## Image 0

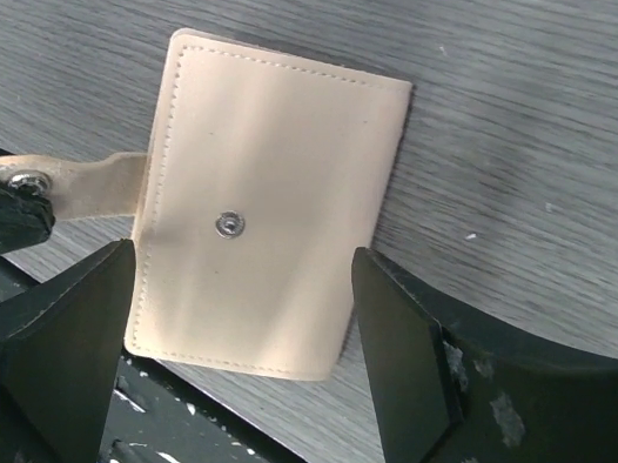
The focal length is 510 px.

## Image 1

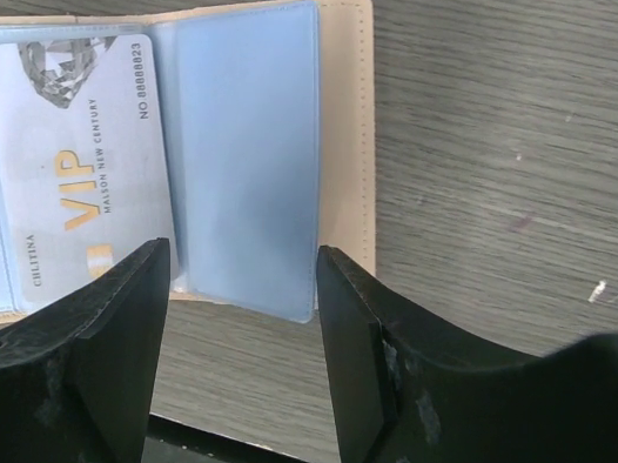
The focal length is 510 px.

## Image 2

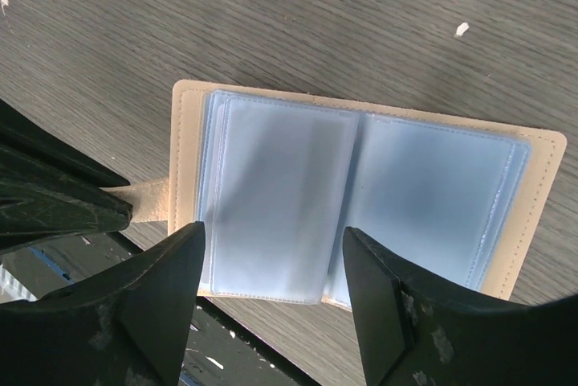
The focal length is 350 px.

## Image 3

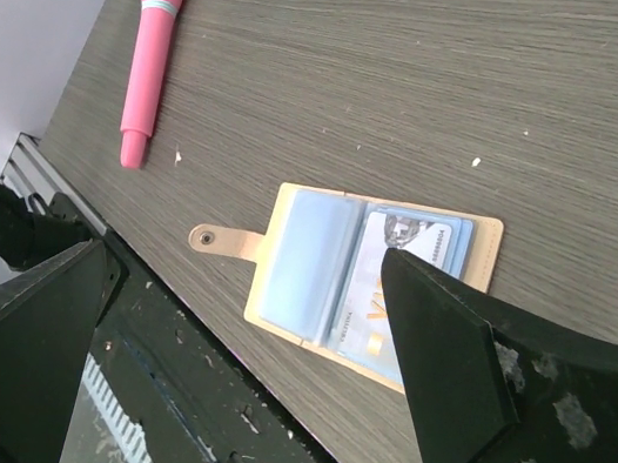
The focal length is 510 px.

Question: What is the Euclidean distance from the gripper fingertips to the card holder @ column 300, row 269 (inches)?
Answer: 7.5

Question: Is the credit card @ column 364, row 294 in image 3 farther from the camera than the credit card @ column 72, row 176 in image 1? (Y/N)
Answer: Y

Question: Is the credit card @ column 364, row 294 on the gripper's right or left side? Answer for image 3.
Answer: right

